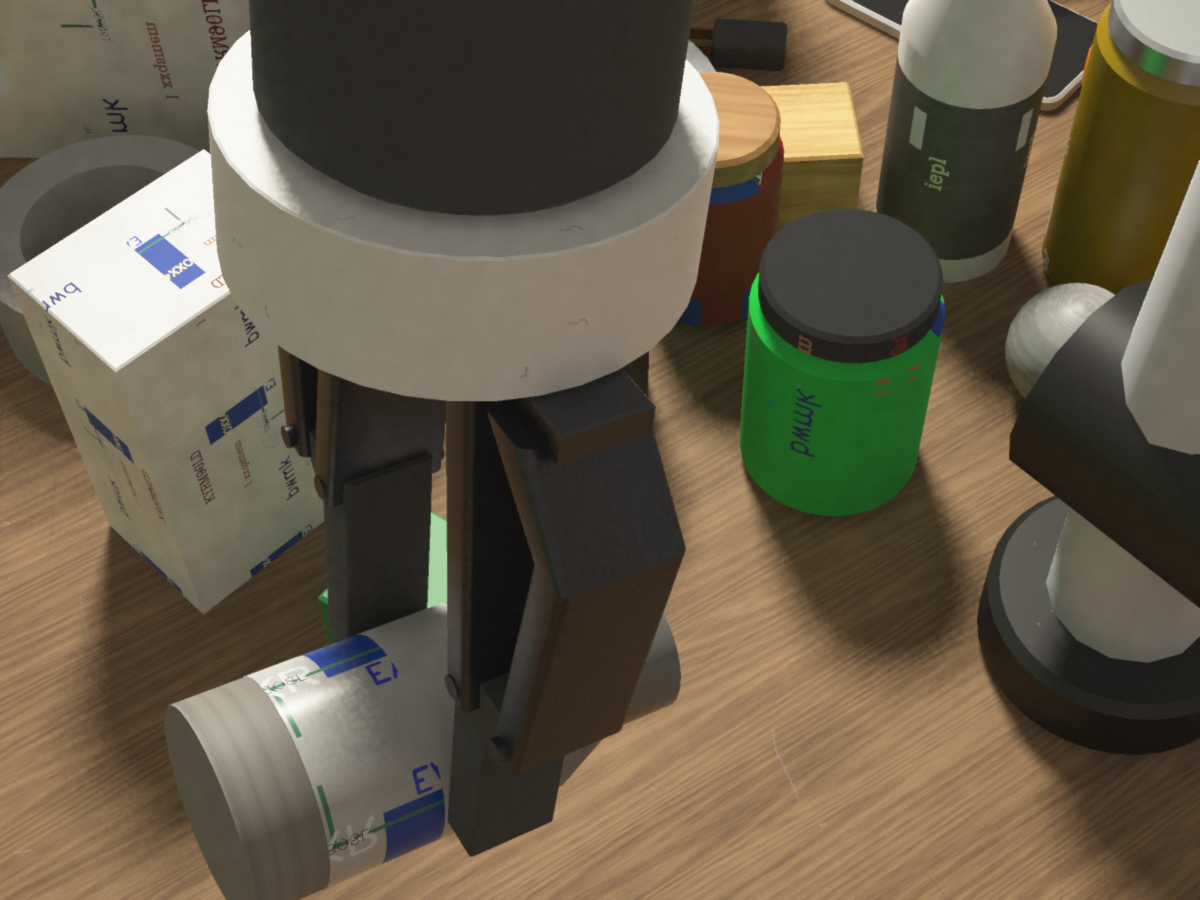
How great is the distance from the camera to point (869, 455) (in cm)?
72.0

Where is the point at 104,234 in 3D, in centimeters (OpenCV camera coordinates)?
(-17.6, -7.6, 64.9)

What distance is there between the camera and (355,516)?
342mm

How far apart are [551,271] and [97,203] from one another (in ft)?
2.107

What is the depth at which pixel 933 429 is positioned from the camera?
2.571 ft

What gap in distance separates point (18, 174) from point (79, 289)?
21.3 centimetres

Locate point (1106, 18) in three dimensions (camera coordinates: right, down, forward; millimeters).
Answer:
(204, -174, 737)

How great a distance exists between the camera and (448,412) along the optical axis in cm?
27.3

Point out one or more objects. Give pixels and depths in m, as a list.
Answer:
- box (170, 389): 0.638 m
- jar (840, 360): 0.676 m

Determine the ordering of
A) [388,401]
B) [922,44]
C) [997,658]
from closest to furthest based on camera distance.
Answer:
1. [388,401]
2. [997,658]
3. [922,44]

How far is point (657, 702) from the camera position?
0.371 metres

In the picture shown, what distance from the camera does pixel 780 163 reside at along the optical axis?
2.508ft

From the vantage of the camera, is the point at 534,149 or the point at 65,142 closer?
the point at 534,149

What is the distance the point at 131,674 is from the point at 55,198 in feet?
0.762

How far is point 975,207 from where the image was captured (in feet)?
2.612

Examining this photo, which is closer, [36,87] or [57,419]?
[57,419]

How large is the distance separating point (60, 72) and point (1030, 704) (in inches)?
20.40

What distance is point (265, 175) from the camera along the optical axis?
0.246 m
